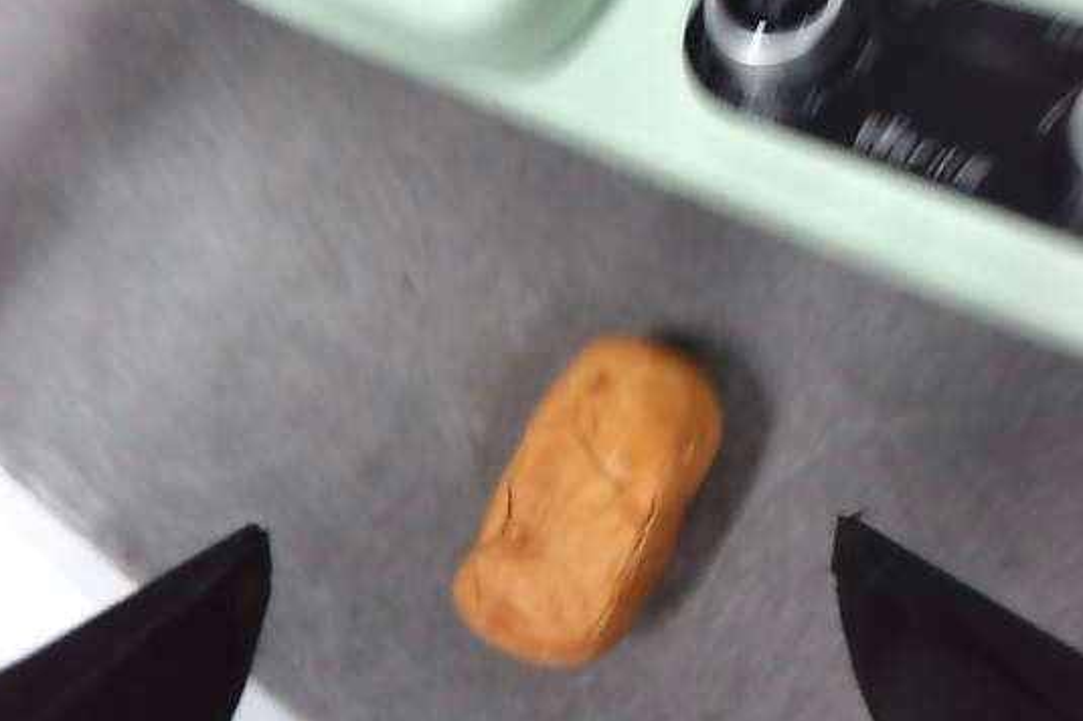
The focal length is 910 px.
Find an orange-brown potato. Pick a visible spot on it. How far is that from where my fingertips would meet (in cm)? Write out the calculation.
Where the fingertips would meet: pixel (558, 552), depth ~ 12.3 cm
Orange-brown potato: pixel (577, 539), depth ~ 22.9 cm
Forward = object depth - fingertip depth = 22.9 - 12.3 = 10.6 cm
Right of the fingertips ~ 0.6 cm
Down from the fingertips ~ 2.2 cm
Distance = sqrt(forward**2 + right**2 + down**2) = sqrt(10.6**2 + 0.6**2 + 2.2**2) = 10.8 cm
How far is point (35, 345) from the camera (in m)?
0.37
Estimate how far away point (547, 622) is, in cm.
22.8
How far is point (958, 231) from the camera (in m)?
0.20
